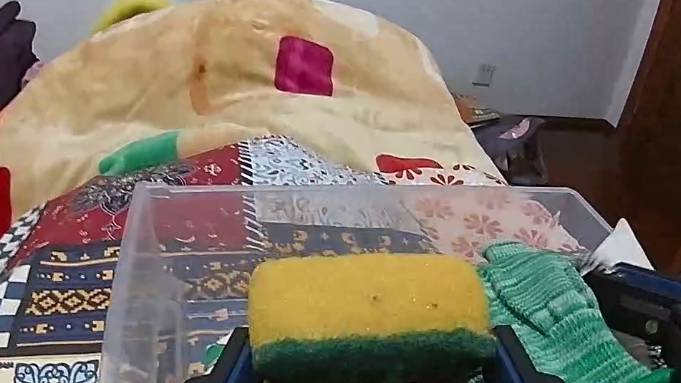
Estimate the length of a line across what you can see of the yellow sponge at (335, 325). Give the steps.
True span ≈ 5.9 cm
Edge pixels: (249, 330), (487, 317)
Span in pixels = √((487 - 249)² + (330 - 317)²) = 238 px
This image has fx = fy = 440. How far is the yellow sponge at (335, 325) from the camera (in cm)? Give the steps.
Depth = focal length · true span / span in pixels = 440 · 5.9 / 238 = 10.9 cm
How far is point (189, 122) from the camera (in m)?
0.498
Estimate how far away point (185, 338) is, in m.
0.204
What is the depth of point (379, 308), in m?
0.105
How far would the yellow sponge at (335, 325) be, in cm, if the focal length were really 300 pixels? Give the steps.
Depth = focal length · true span / span in pixels = 300 · 5.9 / 238 = 7.4 cm
